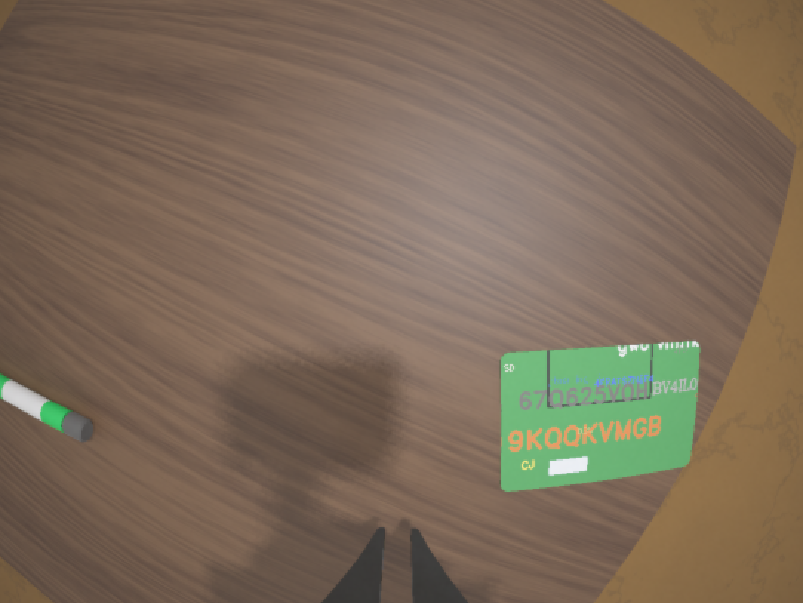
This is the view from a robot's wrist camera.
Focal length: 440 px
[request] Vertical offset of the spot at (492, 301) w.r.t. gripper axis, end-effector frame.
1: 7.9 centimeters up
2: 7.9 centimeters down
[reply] 1
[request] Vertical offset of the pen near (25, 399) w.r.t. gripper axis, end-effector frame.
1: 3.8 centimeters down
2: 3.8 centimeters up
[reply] 2
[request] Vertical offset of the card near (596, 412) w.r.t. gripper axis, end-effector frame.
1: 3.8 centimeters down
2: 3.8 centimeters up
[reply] 2
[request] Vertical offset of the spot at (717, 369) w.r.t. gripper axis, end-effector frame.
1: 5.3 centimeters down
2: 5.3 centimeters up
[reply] 2
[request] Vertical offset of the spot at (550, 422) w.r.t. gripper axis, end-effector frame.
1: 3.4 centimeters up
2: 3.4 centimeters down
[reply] 1
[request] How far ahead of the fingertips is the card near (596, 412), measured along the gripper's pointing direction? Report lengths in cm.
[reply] 1.6 centimeters
